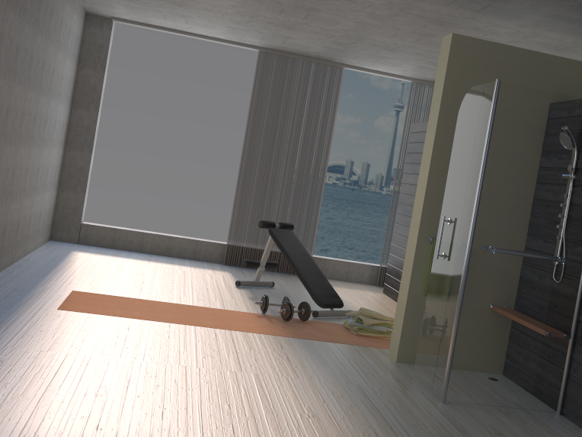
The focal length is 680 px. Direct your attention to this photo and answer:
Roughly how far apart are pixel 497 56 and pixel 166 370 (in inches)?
129

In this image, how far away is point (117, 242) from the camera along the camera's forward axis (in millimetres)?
8417

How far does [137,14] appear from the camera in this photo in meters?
7.61

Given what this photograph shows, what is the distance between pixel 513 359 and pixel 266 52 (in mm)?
5329

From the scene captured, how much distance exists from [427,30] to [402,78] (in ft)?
8.68

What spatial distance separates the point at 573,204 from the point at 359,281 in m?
4.81

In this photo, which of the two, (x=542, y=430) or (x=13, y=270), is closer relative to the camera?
(x=542, y=430)

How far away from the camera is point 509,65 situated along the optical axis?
5.06 meters

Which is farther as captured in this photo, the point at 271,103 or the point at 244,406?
the point at 271,103

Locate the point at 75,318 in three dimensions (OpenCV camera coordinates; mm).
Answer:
(-1539, 712, 4923)

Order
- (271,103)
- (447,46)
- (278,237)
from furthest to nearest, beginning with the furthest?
1. (271,103)
2. (278,237)
3. (447,46)

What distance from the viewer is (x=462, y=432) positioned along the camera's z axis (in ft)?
12.5

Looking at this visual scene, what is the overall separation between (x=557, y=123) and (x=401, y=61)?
3669mm

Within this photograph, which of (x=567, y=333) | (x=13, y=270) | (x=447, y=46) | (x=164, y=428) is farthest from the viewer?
(x=13, y=270)

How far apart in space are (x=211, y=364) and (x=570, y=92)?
3389mm

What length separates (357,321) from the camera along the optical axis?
585 centimetres

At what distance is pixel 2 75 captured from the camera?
16.6 ft

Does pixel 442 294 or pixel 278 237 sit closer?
pixel 442 294

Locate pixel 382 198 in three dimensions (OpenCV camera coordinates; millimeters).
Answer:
(5168, -1127, 38135)

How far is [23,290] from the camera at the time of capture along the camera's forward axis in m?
5.52

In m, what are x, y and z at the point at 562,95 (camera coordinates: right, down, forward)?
(1.74, -0.78, 4.24)

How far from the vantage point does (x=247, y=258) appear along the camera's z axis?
861cm

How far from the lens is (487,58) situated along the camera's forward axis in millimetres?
5028
